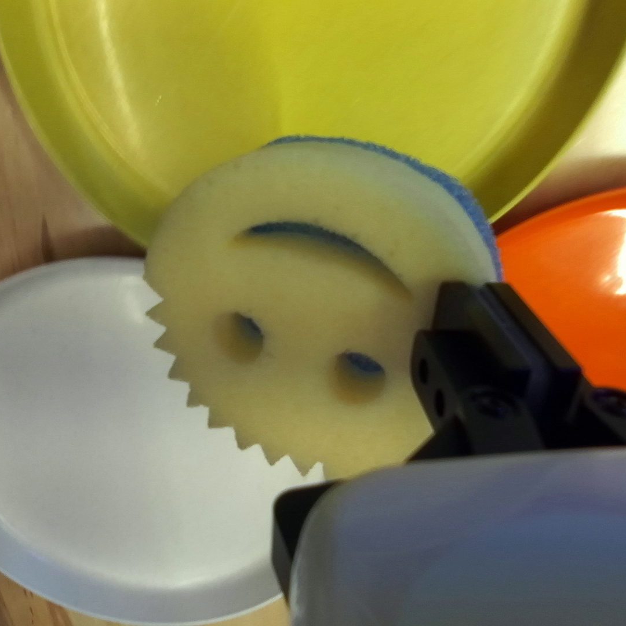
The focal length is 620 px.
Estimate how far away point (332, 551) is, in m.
0.07
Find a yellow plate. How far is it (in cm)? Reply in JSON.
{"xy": [163, 83], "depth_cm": 27.3}
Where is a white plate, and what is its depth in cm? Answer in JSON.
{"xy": [105, 496], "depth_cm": 38.8}
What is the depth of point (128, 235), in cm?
28.4
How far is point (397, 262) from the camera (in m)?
0.15
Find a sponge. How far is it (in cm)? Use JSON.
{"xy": [309, 244], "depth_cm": 15.4}
